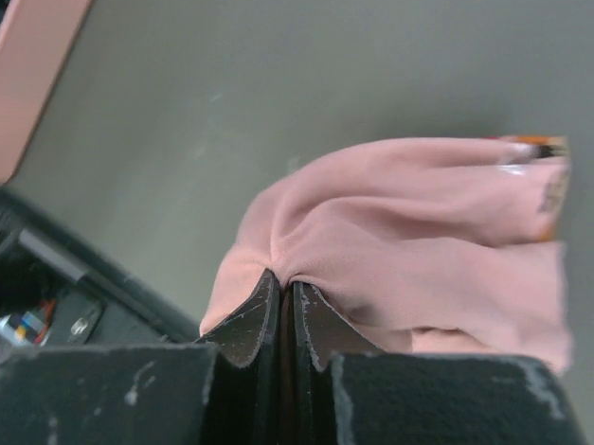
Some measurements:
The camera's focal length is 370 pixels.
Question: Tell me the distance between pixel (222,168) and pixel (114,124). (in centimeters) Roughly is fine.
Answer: 14

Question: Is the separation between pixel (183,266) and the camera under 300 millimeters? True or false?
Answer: false

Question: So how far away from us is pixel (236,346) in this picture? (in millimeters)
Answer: 73

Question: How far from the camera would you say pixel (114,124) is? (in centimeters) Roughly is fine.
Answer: 42

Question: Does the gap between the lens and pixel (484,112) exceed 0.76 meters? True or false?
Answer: false

